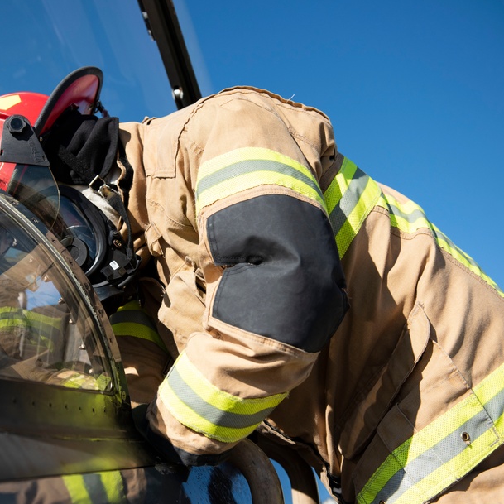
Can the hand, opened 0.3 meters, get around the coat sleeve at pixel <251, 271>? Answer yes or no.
yes
